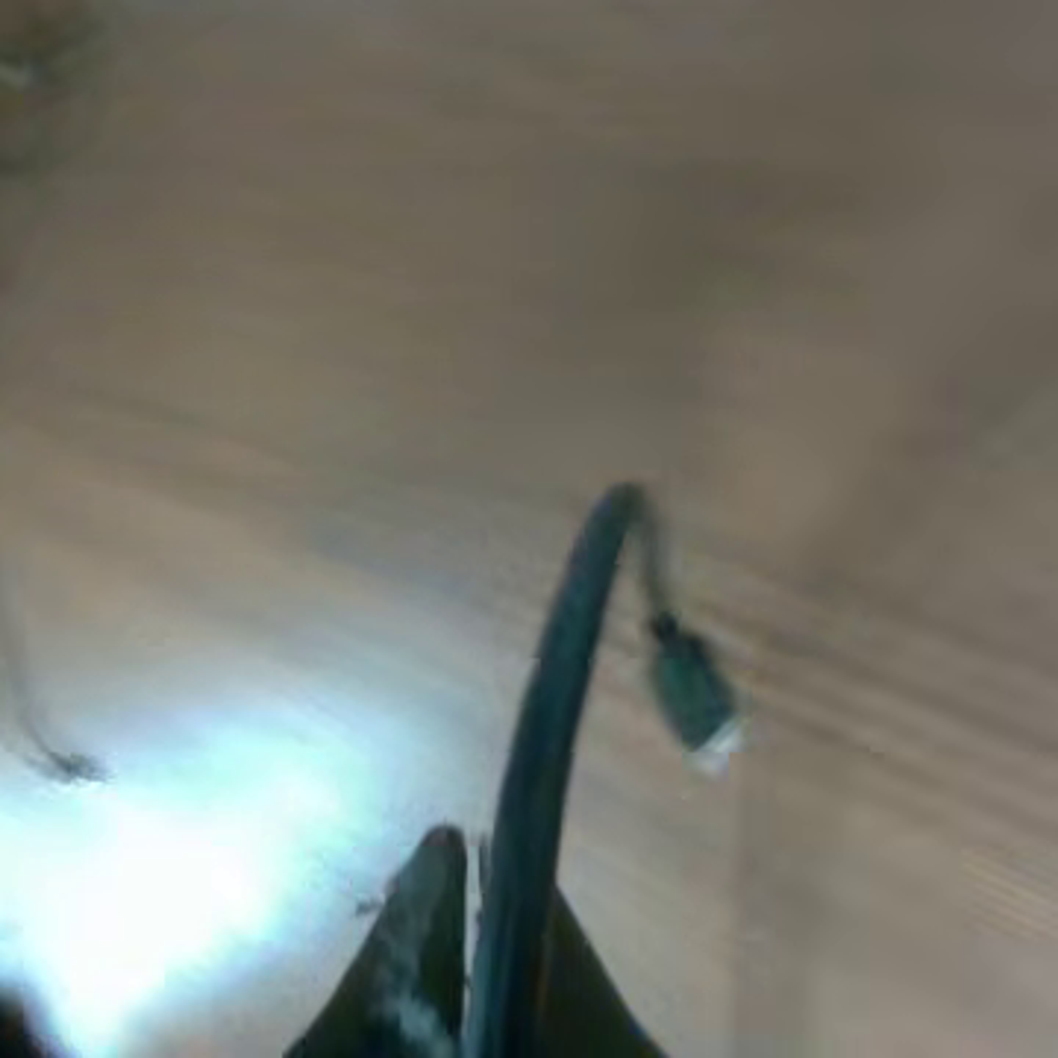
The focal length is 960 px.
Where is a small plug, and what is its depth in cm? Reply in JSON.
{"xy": [686, 677], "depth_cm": 30.3}
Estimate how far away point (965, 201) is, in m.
0.27
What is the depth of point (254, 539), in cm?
43.7
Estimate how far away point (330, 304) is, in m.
0.42
